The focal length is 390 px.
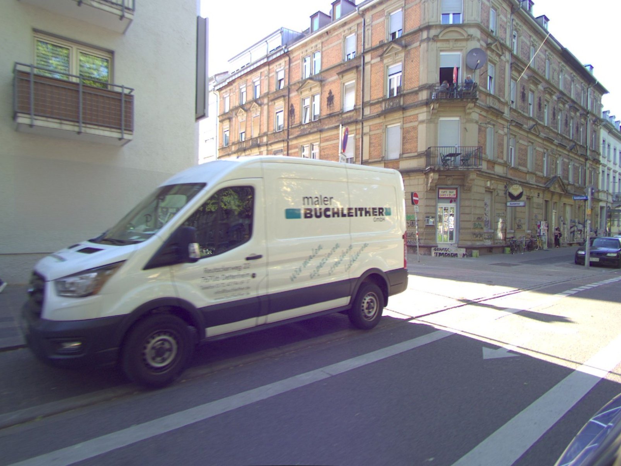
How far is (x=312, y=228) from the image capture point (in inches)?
203

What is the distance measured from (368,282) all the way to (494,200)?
20.8 metres

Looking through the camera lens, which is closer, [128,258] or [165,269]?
[128,258]

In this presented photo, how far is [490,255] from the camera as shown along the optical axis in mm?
21496

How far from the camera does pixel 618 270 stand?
16.3 metres

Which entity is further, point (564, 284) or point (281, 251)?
point (564, 284)

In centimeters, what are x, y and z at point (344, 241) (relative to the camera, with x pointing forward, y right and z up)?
(552, 48, -11)

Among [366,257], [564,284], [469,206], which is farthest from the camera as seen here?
[469,206]

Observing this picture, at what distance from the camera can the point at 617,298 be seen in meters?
9.01

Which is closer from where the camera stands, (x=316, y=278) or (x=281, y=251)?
(x=281, y=251)

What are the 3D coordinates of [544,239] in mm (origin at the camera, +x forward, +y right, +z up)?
(28613, 16784, -459)

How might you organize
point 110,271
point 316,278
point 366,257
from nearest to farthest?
point 110,271 < point 316,278 < point 366,257

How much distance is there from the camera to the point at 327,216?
5331 millimetres

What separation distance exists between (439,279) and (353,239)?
22.9 ft

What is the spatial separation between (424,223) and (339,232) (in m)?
17.5

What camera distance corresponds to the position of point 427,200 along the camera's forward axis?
21.8 m

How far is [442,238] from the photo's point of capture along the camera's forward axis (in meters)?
22.3

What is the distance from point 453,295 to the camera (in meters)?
9.02

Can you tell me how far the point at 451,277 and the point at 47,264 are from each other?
1107cm

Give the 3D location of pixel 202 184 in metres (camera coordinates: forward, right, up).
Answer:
(4.19, -1.19, 0.51)

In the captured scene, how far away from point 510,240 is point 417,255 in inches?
355

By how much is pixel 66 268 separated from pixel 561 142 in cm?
3660

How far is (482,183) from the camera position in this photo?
22.3m
